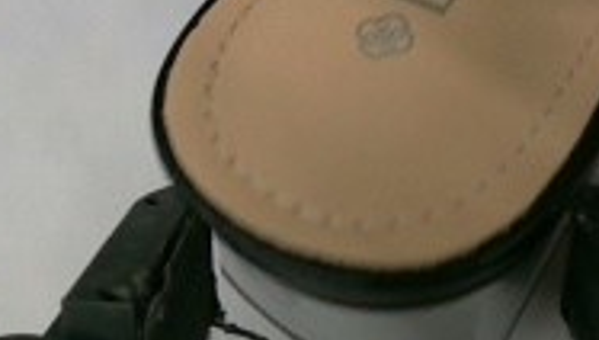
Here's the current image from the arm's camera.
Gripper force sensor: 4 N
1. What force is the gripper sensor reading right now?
The gripper force sensor is reading 4 N.
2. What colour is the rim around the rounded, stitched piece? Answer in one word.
Black
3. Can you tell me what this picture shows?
It shows a close-up of the rounded end of what looks like a shoe or sandal, with a tan stitched insole and a black edge, above dark gripper parts and a pale surface.
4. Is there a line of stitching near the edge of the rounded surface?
Yes, a line of stitching runs along inside its edge.
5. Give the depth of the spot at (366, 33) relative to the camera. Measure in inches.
3.5 in.
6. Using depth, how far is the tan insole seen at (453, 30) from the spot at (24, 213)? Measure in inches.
4.5 in.
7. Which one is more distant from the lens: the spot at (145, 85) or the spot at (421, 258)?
The spot at (145, 85).
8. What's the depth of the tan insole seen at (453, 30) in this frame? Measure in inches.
3.4 in.
